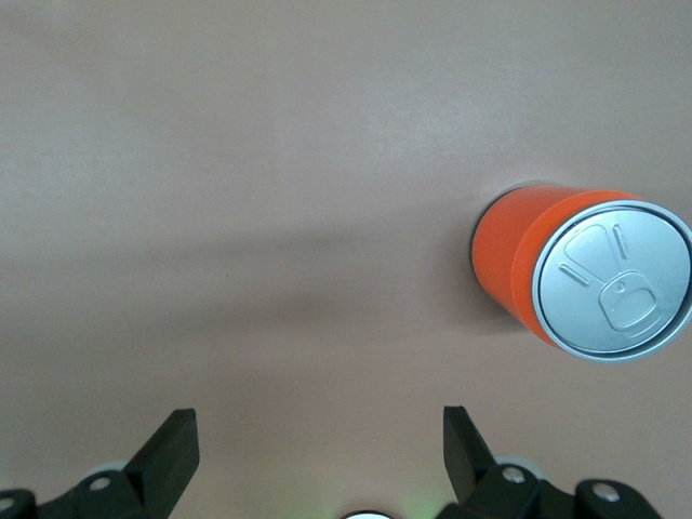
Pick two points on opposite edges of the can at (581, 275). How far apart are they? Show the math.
Physical size ≈ 16.7 cm
Edge pixels: (575, 355), (589, 190)
Size in the image = √((589 - 575)² + (355 - 190)²) = 166 px
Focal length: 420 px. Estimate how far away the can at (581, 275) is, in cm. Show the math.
Distance from the camera = focal length × physical size / size in the image = 420 × 16.7 / 166 = 42.3 cm
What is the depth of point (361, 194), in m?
0.594
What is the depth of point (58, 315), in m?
0.649
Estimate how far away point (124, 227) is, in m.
0.618
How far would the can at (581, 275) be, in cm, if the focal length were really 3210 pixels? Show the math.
Distance from the camera = focal length × physical size / size in the image = 3210 × 16.7 / 166 = 322.9 cm
